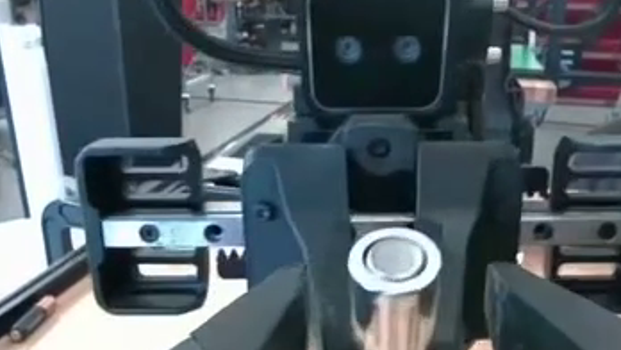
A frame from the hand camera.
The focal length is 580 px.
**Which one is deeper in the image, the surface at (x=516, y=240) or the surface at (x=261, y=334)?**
surface at (x=516, y=240)

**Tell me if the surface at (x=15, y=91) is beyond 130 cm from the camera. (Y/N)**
Y

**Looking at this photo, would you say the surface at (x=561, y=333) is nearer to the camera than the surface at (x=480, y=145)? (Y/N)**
Y

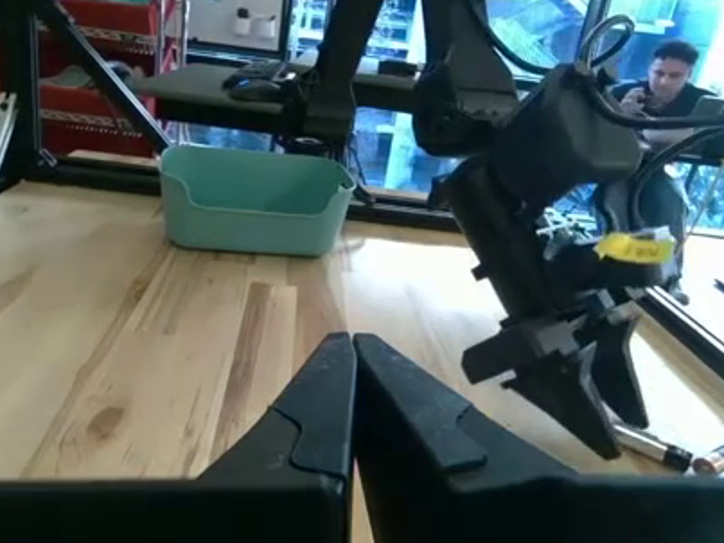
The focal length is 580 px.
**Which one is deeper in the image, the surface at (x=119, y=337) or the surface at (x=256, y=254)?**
surface at (x=256, y=254)

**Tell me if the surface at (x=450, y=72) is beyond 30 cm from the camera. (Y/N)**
Y

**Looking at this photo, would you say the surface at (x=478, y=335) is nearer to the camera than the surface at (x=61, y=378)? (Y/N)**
N

